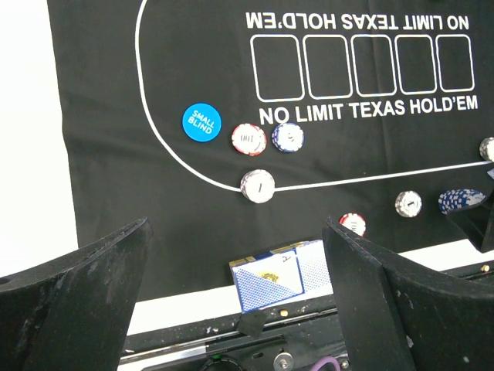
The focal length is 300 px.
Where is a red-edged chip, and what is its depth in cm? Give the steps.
Location: (353, 222)
Edge pixels: (343, 215), (365, 228)
Span in the image = sqrt((365 - 343)^2 + (228 - 215)^2) = 26 px
True span: about 4.0 cm
Distance from the camera = focal length * true span / span in the image = 300 * 4.0 / 26 = 46.2 cm
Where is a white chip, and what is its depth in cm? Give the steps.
Location: (258, 182)
Edge pixels: (241, 186), (274, 186)
Span in the image = 274 - 241 = 33 px
True span: about 4.4 cm
Distance from the camera = focal length * true span / span in the image = 300 * 4.4 / 33 = 40.0 cm
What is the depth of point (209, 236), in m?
0.402
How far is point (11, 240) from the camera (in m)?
0.348
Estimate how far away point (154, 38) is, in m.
0.387
